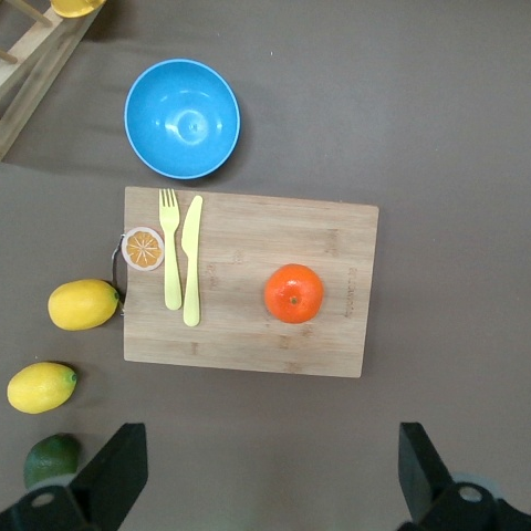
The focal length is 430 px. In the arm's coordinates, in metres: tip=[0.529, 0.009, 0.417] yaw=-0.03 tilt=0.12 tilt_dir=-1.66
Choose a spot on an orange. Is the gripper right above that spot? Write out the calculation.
Orange: at (293, 290)
Where the gripper would land: (295, 254)
Gap right in the image ≈ -0.002 m
Gap up in the image ≈ -0.035 m
Image right, in the arm's axes = (cos(yaw), sin(yaw)) = (cos(-0.03), sin(-0.03)) = (1.000, -0.030)
Image up, in the arm's axes = (-sin(yaw), cos(yaw)) = (0.030, 1.000)
Move = gap right · image right + gap up · image up = -0.002 · (1.000, -0.030) + (-0.035) · (0.030, 1.000) = (-0.003, -0.035) m
Goal = tip + move = (0.529, 0.009) + (-0.003, -0.035) = (0.526, -0.026) m
Length of the move = √((-0.003)² + (-0.035)²) = 0.035 m
Lined up (within 0.02 m)? 0.035 ≥ 0.02, so no
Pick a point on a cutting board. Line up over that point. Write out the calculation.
Cutting board: at (251, 235)
Where the gripper would land: (295, 254)
Gap right in the image ≈ -0.057 m
Gap up in the image ≈ 0.027 m
Image right, in the arm's axes = (cos(yaw), sin(yaw)) = (cos(-0.03), sin(-0.03)) = (1.000, -0.030)
Image up, in the arm's axes = (-sin(yaw), cos(yaw)) = (0.030, 1.000)
Move = gap right · image right + gap up · image up = -0.057 · (1.000, -0.030) + 0.027 · (0.030, 1.000) = (-0.056, 0.029) m
Goal = tip + move = (0.529, 0.009) + (-0.056, 0.029) = (0.473, 0.038) m
Length of the move = √((-0.056)² + 0.029²) = 0.063 m
Already lined up (within 0.02 m)? 0.063 ≥ 0.02, so no
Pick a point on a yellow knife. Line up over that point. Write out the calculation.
Yellow knife: at (190, 232)
Where the gripper would land: (295, 254)
Gap right in the image ≈ -0.136 m
Gap up in the image ≈ 0.032 m
Image right, in the arm's axes = (cos(yaw), sin(yaw)) = (cos(-0.03), sin(-0.03)) = (1.000, -0.030)
Image up, in the arm's axes = (-sin(yaw), cos(yaw)) = (0.030, 1.000)
Move = gap right · image right + gap up · image up = -0.136 · (1.000, -0.030) + 0.032 · (0.030, 1.000) = (-0.135, 0.036) m
Goal = tip + move = (0.529, 0.009) + (-0.135, 0.036) = (0.394, 0.045) m
Length of the move = √((-0.135)² + 0.036²) = 0.140 m
Already lined up (within 0.02 m)? 0.140 ≥ 0.02, so no
